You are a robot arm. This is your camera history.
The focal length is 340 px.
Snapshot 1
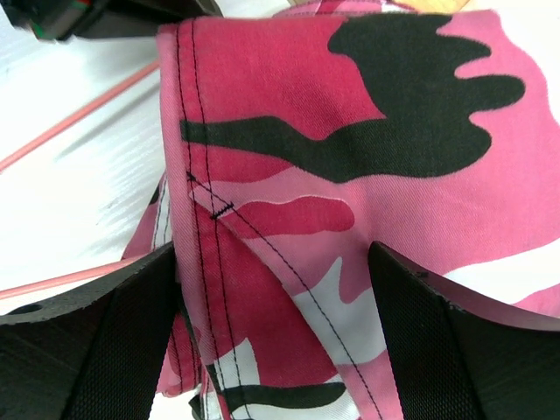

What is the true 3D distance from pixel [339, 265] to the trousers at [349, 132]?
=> roughly 5.5 cm
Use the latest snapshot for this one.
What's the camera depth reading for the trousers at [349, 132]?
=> roughly 14.2 cm
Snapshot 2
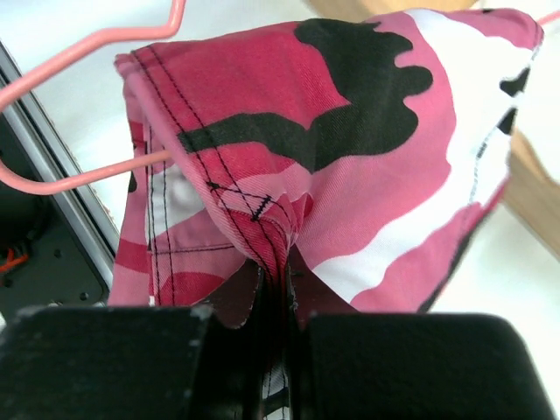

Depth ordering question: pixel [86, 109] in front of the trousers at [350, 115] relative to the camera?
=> no
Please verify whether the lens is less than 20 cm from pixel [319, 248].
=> yes
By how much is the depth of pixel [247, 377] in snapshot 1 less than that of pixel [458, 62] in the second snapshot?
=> 3.5 cm
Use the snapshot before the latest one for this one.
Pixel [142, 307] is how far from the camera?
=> roughly 10.5 cm
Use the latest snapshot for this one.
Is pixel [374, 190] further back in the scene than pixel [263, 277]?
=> yes
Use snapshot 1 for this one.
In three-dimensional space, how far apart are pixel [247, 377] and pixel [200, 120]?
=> roughly 10.0 cm
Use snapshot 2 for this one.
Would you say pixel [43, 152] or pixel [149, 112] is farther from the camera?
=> pixel [43, 152]
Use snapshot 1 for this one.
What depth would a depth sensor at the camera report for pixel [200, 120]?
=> roughly 13.0 cm
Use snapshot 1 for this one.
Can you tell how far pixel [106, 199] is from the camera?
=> roughly 21.4 cm
